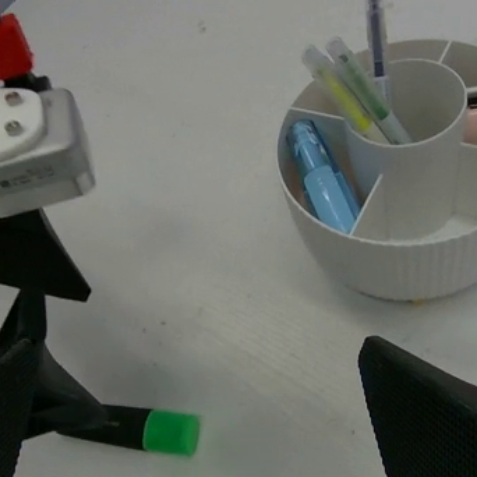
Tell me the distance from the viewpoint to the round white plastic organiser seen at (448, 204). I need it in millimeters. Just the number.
322
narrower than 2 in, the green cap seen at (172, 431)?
Yes
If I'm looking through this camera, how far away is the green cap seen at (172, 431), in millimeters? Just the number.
352
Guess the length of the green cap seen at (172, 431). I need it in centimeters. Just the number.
3.6
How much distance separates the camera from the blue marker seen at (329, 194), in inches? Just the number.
12.6
